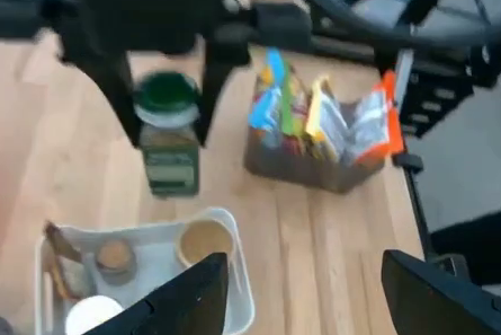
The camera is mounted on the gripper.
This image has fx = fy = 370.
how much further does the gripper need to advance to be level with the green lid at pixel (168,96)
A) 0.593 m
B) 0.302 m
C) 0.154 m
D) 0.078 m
C
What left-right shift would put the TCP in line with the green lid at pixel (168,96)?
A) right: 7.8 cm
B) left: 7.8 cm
B
